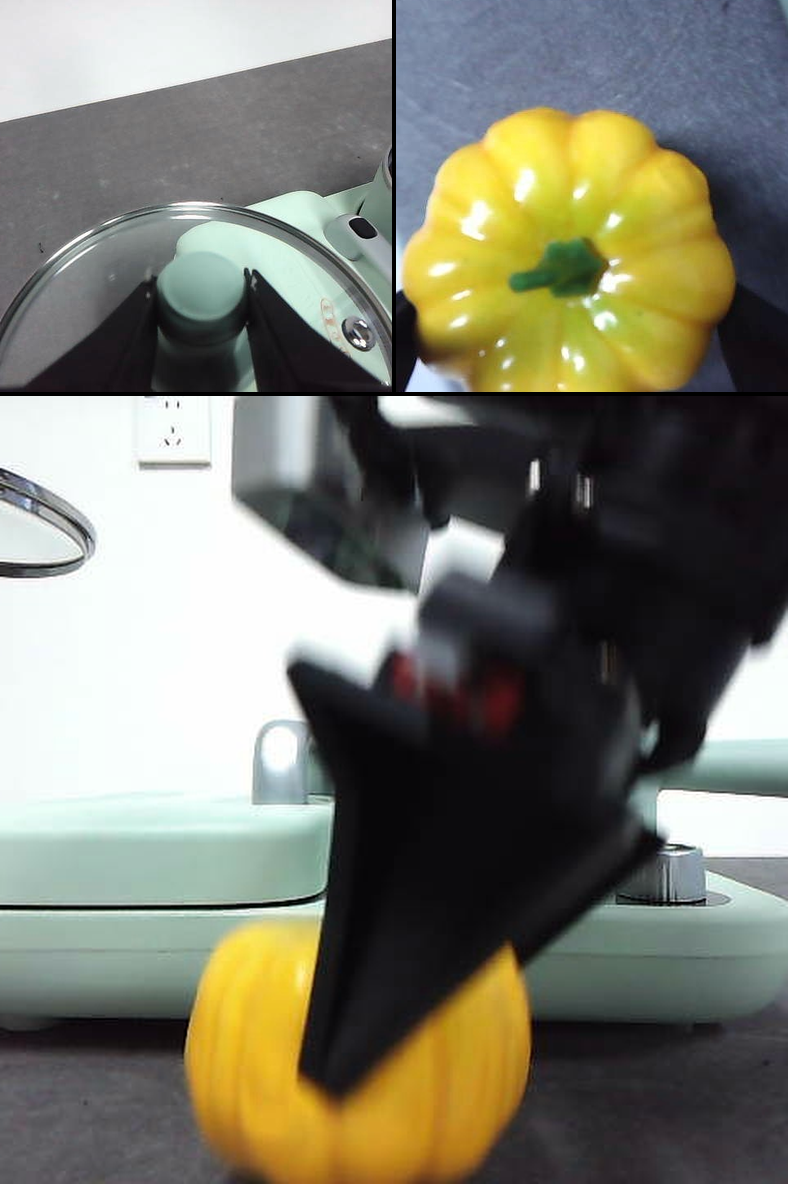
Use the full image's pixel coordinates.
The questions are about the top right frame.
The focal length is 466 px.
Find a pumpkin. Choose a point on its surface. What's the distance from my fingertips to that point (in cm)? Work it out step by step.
Where the fingertips would meet: pixel (572, 294), depth ≈ 12.3 cm
Pumpkin: pixel (567, 266), depth ≈ 9.3 cm
Forward = object depth - fingertip depth = 9.3 - 12.3 = -3.0 cm
Right of the fingertips ≈ -0.1 cm
Down from the fingertips ≈ -1.3 cm
Straight-line distance = sqrt(forward^2 + right^2 + down^2) = sqrt((-3.0)^2 + (-0.1)^2 + (-1.3)^2) = 3.3 cm
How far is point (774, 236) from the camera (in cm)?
15.6
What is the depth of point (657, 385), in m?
0.093
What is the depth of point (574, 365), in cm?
9.1
